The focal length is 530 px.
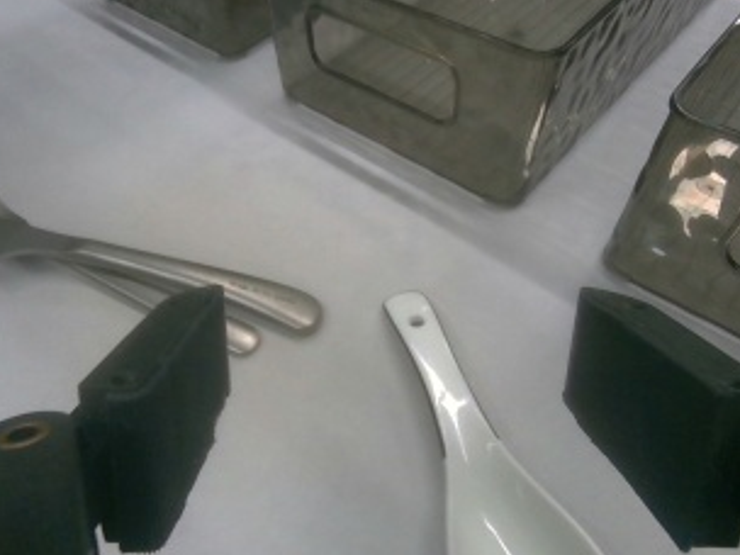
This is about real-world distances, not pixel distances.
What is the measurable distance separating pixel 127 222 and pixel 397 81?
16.4cm

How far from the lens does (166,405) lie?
69 millimetres

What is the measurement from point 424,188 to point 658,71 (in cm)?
16.1

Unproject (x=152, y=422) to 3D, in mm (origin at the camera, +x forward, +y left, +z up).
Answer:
(65, 27, -18)

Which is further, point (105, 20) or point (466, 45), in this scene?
point (105, 20)

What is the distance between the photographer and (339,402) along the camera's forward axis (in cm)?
19.0

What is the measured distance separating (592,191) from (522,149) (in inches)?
2.16

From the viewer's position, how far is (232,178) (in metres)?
0.26

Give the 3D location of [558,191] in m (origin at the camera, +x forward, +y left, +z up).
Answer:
(0.250, -0.087, 0.040)

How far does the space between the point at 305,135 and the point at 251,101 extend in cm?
4.6

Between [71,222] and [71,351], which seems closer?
[71,351]

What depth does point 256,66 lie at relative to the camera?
0.32m

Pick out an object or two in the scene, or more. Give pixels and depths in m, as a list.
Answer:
- steel knife (79, 251): 0.219 m
- white ceramic spoon (468, 453): 0.166 m

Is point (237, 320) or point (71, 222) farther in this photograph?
point (71, 222)

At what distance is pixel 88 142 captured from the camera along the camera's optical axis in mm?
283

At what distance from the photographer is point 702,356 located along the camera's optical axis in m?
0.08

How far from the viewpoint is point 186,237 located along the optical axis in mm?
240

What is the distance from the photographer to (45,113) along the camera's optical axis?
0.30m
